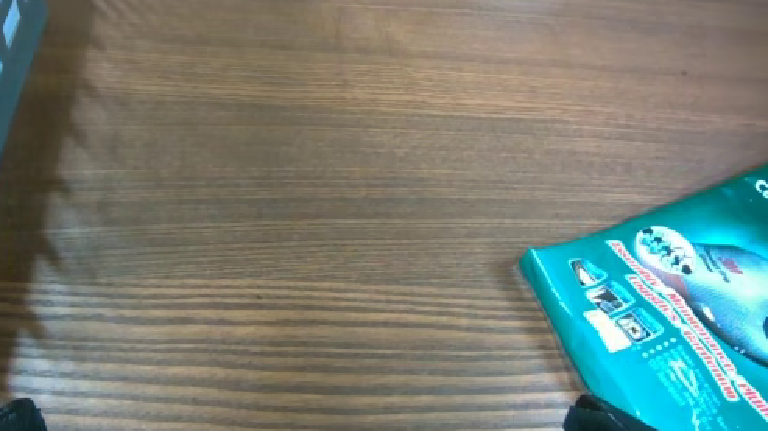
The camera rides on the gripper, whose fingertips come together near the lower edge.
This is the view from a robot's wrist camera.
The gripper's remaining advance to be level with the packet is 14.8cm.
Taken left-right from the claw, the packet is located 18.4cm to the right.
